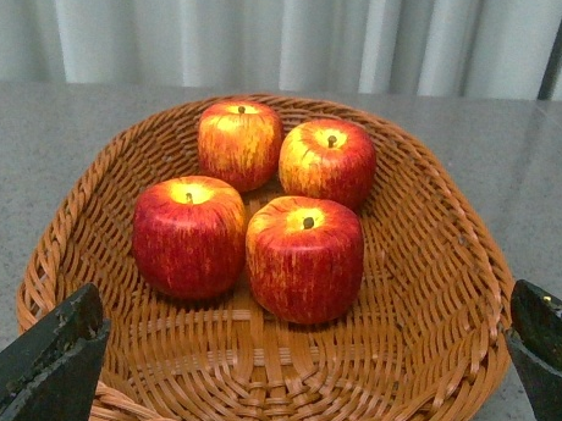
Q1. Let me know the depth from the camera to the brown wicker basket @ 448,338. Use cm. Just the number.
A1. 24.3

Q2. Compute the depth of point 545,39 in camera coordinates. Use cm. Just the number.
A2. 62.2

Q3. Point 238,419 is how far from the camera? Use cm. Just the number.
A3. 23.2

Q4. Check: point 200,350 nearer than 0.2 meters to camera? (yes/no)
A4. No

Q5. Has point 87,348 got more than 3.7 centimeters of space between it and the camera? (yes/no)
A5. Yes

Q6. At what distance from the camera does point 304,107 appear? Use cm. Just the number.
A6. 42.6

